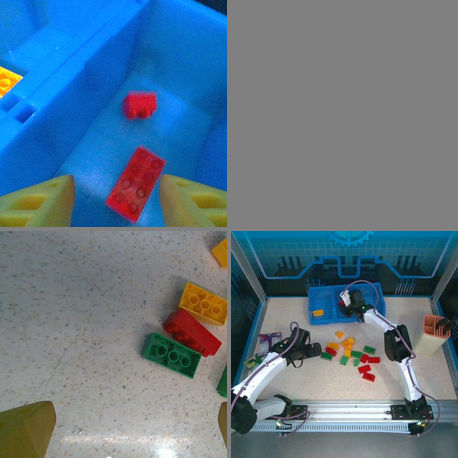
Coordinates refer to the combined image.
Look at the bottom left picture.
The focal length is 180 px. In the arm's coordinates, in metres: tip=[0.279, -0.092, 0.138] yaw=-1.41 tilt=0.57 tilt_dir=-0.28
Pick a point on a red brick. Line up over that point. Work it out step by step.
Red brick: pixel (192, 331)
Spot straight below the gripper: (108, 378)
Error right in the image ≈ 0.090 m
Error up in the image ≈ 0.054 m
Image right, in the arm's axes = (cos(yaw), sin(yaw)) = (cos(-1.41), sin(-1.41)) = (0.160, -0.987)
Image up, in the arm's axes = (-sin(yaw), cos(yaw)) = (0.987, 0.160)
Move = error right * image right + error up * image up = 0.090 * (0.160, -0.987) + 0.054 * (0.987, 0.160) = (0.068, -0.080) m
New position = tip + move = (0.279, -0.092) + (0.068, -0.080) = (0.347, -0.172) m
Distance to move = sqrt(0.068^2 + (-0.080)^2) = 0.105 m
Lined up already (within 0.02 m)? 0.105 >= 0.02, so no
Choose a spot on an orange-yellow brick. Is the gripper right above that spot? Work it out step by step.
Orange-yellow brick: pixel (205, 303)
Spot straight below the gripper: (108, 378)
Error right in the image ≈ 0.115 m
Error up in the image ≈ 0.091 m
Image right, in the arm's axes = (cos(yaw), sin(yaw)) = (cos(-1.41), sin(-1.41)) = (0.160, -0.987)
Image up, in the arm's axes = (-sin(yaw), cos(yaw)) = (0.987, 0.160)
Move = error right * image right + error up * image up = 0.115 * (0.160, -0.987) + 0.091 * (0.987, 0.160) = (0.108, -0.099) m
New position = tip + move = (0.279, -0.092) + (0.108, -0.099) = (0.387, -0.191) m
Distance to move = sqrt(0.108^2 + (-0.099)^2) = 0.147 m
Lined up (within 0.02 m)? 0.147 >= 0.02, so no
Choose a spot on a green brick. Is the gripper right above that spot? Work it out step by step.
Green brick: pixel (171, 355)
Spot straight below the gripper: (108, 378)
Error right in the image ≈ 0.072 m
Error up in the image ≈ 0.027 m
Image right, in the arm's axes = (cos(yaw), sin(yaw)) = (cos(-1.41), sin(-1.41)) = (0.160, -0.987)
Image up, in the arm's axes = (-sin(yaw), cos(yaw)) = (0.987, 0.160)
Move = error right * image right + error up * image up = 0.072 * (0.160, -0.987) + 0.027 * (0.987, 0.160) = (0.038, -0.067) m
New position = tip + move = (0.279, -0.092) + (0.038, -0.067) = (0.317, -0.159) m
Distance to move = sqrt(0.038^2 + (-0.067)^2) = 0.077 m
Lined up (within 0.02 m)? 0.077 >= 0.02, so no
